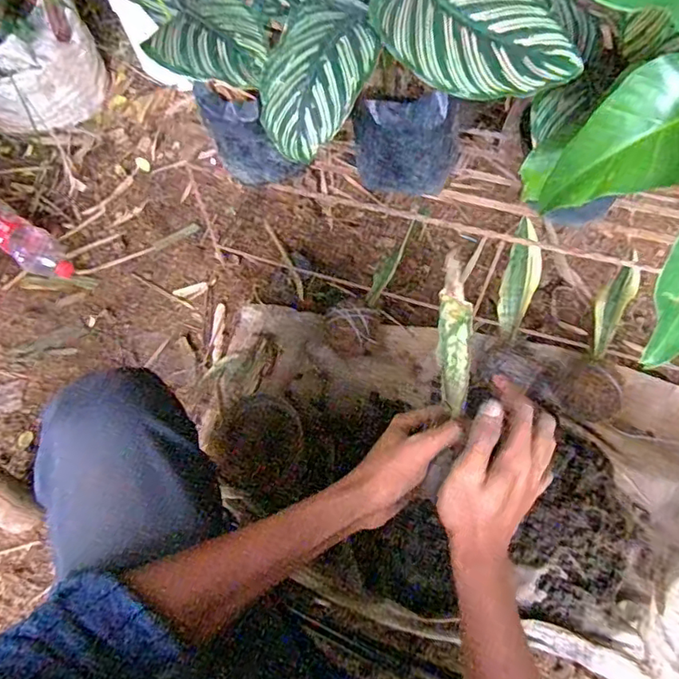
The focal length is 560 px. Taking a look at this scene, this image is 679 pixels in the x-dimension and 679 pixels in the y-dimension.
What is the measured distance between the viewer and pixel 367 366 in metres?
0.989

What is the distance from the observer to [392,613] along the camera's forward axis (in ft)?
2.549

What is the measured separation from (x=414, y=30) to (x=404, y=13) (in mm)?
24

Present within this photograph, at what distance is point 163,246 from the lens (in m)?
1.191

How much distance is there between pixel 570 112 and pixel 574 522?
568 mm

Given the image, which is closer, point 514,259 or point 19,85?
point 514,259

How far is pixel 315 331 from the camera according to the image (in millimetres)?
1006

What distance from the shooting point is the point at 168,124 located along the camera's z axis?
1355mm

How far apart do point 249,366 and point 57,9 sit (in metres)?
0.934

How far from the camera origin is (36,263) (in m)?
1.155

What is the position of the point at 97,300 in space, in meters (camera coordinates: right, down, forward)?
(-0.488, -0.078, 1.120)

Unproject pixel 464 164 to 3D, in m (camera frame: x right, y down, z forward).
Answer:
(0.284, -0.398, 1.260)

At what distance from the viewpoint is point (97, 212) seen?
1.258m

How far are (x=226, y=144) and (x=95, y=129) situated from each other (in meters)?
0.774

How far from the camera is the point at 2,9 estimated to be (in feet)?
3.827

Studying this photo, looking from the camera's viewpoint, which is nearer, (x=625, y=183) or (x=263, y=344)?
(x=625, y=183)

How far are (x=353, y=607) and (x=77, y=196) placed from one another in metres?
1.065

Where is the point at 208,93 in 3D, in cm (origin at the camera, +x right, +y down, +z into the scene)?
(-17.8, -33.4, 75.4)

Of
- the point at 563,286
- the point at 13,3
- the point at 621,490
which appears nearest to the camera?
the point at 621,490

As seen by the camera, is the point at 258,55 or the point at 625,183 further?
the point at 258,55

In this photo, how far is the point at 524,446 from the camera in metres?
0.444

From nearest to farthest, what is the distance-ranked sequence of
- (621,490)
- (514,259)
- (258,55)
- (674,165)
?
1. (674,165)
2. (258,55)
3. (621,490)
4. (514,259)

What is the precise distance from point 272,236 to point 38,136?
2.101 feet
